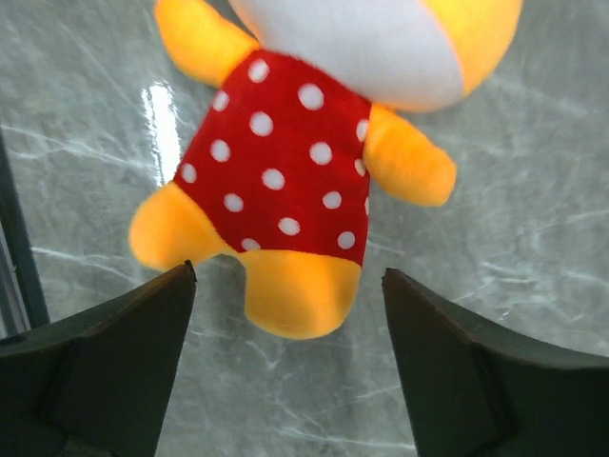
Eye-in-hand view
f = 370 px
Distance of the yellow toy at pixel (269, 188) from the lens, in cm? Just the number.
13.9

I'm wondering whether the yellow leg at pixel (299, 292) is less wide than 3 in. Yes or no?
yes

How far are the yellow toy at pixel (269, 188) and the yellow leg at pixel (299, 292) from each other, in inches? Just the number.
1.7

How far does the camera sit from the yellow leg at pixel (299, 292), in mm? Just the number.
147

